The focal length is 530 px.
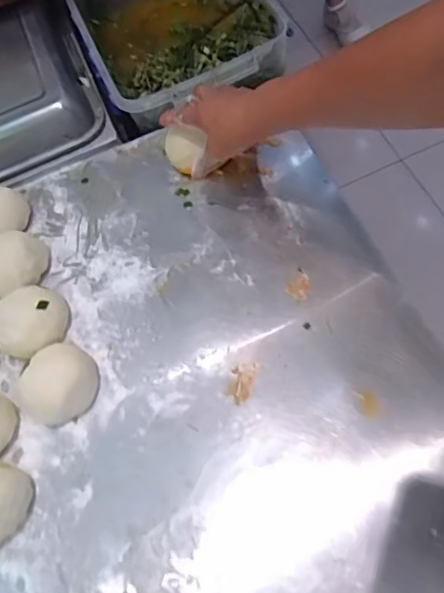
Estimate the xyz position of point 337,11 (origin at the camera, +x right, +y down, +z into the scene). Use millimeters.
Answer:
(355, -865, 1582)

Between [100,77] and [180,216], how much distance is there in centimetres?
23.1

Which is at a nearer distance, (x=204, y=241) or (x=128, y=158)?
(x=204, y=241)

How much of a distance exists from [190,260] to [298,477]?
25.3 centimetres

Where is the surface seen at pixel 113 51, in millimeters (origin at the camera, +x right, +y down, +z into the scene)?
(-172, -393, 858)

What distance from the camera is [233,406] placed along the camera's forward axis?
512mm

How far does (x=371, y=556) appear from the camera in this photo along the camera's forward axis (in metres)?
0.450

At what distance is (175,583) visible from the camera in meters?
0.457

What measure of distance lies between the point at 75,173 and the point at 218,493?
42.1 cm

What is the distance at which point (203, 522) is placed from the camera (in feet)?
1.556

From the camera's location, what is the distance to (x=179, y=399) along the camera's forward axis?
52.4cm

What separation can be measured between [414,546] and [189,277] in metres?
0.334

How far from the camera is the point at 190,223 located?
0.608m

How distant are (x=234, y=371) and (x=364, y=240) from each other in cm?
85.2

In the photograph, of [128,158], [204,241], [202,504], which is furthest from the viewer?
[128,158]

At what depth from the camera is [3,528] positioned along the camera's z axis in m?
0.482

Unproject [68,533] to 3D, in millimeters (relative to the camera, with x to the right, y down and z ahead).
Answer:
(-135, 212, 488)

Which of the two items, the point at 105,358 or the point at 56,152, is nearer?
the point at 105,358

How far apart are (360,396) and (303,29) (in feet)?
4.865

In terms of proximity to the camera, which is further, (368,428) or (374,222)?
(374,222)

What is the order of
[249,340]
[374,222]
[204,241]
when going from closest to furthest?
1. [249,340]
2. [204,241]
3. [374,222]

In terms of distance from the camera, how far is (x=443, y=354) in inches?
49.57

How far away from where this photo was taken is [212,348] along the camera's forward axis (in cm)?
54.0
